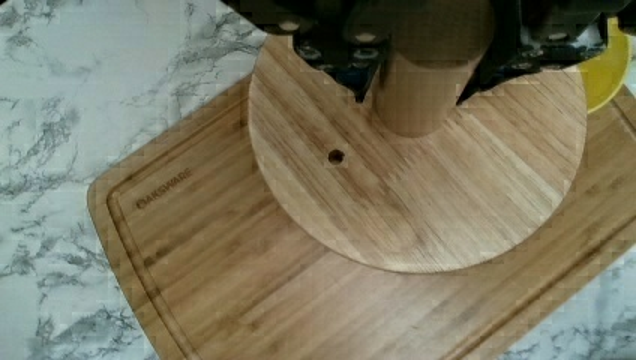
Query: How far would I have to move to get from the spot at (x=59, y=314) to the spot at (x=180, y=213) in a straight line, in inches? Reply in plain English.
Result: The real-world distance between the spot at (x=59, y=314) and the spot at (x=180, y=213) is approximately 5.1 in.
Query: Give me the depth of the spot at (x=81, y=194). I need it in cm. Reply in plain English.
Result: The range from the camera to the spot at (x=81, y=194) is 39.2 cm.
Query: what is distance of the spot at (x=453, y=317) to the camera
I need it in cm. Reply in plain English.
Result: Along the camera's viewing axis, the spot at (x=453, y=317) is 35.0 cm out.
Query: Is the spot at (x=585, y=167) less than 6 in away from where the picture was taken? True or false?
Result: false
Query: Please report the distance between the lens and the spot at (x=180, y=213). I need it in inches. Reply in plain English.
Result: The camera sees the spot at (x=180, y=213) at a depth of 14.4 in.
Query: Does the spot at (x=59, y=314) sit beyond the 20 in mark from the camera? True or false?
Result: false
